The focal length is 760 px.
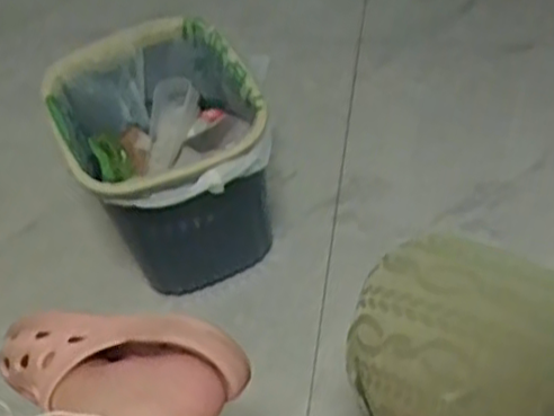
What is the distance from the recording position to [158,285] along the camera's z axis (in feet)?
3.639

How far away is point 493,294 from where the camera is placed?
0.488 meters

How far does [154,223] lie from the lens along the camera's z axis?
92.8 cm

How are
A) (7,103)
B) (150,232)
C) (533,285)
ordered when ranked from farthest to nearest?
1. (7,103)
2. (150,232)
3. (533,285)

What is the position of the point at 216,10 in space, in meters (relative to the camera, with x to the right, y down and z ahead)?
(-0.113, -0.372, 1.450)

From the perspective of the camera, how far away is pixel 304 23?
134.3 cm

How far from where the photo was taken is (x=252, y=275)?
112.9 cm

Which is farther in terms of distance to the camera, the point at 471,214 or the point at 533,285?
the point at 471,214

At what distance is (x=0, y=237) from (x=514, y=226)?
791 mm

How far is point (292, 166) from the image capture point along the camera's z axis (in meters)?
1.205

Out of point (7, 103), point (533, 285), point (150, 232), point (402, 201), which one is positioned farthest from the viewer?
point (7, 103)

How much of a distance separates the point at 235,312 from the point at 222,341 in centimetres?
53.9

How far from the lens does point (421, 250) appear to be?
1.848ft

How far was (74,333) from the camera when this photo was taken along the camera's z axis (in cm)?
62.1

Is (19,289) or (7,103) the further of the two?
(7,103)

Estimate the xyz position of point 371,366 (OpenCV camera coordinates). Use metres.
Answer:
(0.069, 0.117, 0.554)

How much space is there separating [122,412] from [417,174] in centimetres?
77.9

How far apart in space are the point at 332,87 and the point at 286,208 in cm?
28.9

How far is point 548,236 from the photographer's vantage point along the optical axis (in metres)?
1.130

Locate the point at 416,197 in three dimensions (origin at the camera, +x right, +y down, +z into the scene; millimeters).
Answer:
(219, -16, 1186)

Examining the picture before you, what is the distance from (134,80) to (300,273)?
362 millimetres

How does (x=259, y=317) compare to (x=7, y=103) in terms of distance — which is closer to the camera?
(x=259, y=317)

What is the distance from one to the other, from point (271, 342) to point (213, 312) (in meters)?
0.098
